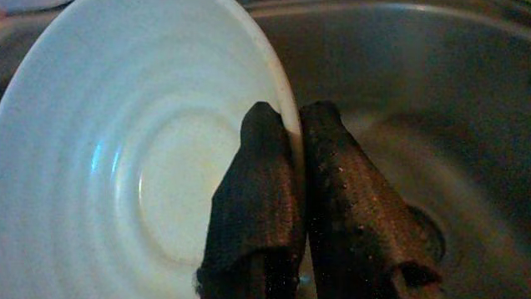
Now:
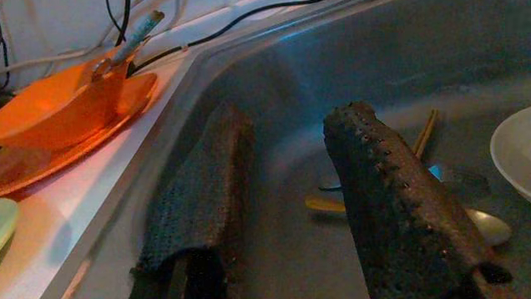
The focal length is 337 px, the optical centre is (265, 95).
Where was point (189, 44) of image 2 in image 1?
[9, 13]
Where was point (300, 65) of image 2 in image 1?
hidden
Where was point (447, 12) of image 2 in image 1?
[309, 42]
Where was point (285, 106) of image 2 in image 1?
hidden
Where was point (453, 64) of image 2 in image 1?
[307, 93]
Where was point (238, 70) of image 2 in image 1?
hidden
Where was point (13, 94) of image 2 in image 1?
out of view
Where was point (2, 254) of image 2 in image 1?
out of view
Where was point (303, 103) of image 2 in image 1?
hidden
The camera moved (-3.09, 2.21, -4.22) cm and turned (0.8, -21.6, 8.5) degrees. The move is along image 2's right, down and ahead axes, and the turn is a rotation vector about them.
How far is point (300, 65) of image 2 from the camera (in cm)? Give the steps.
Match in image 1: hidden, so can't triangulate
Depth by eye ≈ 45.0 cm
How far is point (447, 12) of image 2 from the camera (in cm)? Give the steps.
Match in image 1: (309, 42)
Lens distortion: small
With the camera's turn undone = (309, 42) rotated by (-0.8, 21.6, -8.5) degrees = (442, 23)
Shift in y = 23 − 12 = 11 px
Pixels from centre = 23 − 95 = -72 px
Depth = (focal length × move down − pixels from centre × move ahead) ÷ shift = (337 × 2.21 − (-72) × (-4.22)) ÷ 11 = (744.77 − 303.84) ÷ 11 = 440.93 ÷ 11 = 40.1 cm
